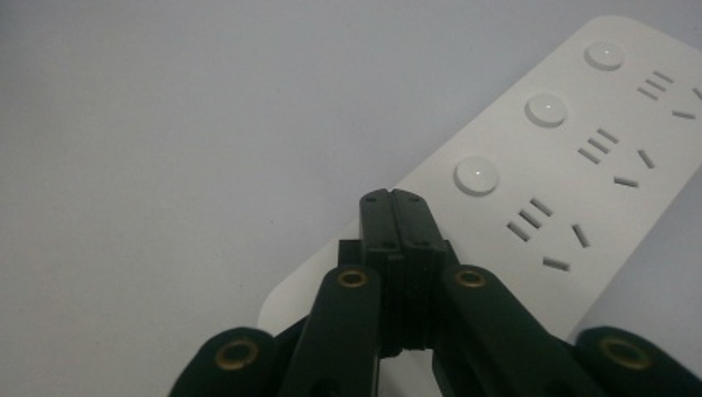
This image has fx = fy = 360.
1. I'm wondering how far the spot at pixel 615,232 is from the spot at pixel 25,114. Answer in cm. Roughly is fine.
Best guess: 26 cm.
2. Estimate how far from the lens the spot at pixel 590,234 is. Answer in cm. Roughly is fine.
Approximately 11 cm.
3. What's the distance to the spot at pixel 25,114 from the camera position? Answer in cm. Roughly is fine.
18 cm.
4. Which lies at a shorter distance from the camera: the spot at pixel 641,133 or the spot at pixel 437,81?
I'd say the spot at pixel 641,133.
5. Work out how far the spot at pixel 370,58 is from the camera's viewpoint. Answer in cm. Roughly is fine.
Depth: 20 cm.
